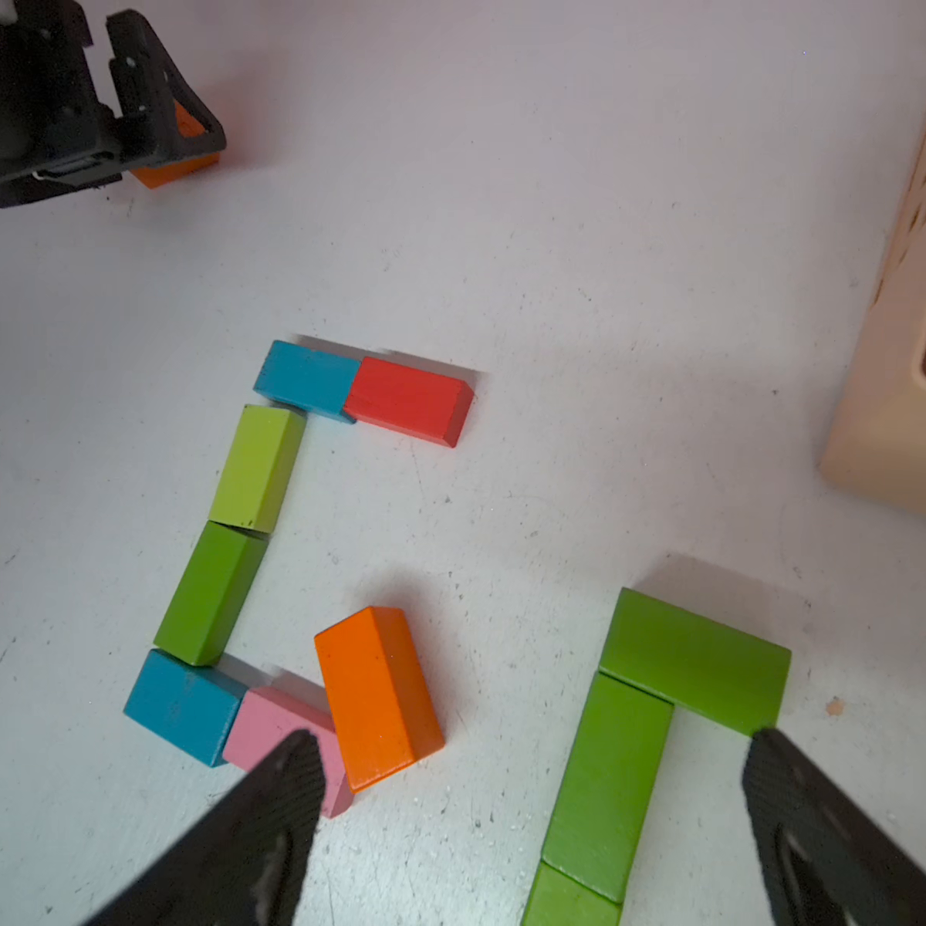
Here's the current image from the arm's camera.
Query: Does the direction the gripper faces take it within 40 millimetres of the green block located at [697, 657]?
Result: No.
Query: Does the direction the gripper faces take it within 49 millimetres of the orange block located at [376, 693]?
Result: No.
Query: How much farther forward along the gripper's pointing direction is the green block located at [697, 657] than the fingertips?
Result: Roughly 7.2 centimetres ahead of the tips.
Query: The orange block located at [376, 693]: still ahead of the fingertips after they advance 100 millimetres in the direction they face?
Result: No.
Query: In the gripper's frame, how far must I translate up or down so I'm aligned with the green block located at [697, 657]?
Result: Move 5.0 centimetres down.
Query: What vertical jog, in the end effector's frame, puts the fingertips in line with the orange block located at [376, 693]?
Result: It's 8.1 centimetres down.
